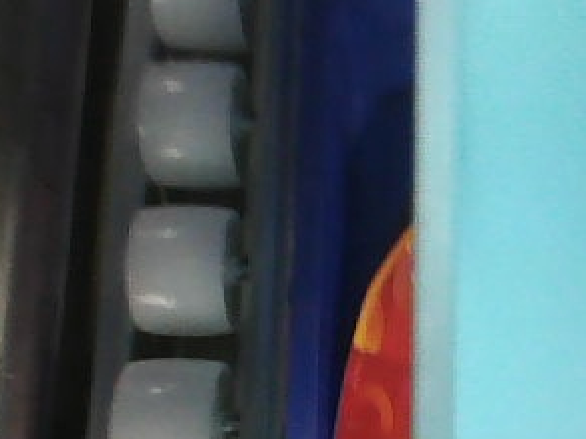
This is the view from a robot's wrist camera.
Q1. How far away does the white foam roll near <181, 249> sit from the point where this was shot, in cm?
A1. 24

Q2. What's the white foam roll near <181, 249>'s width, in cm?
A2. 3

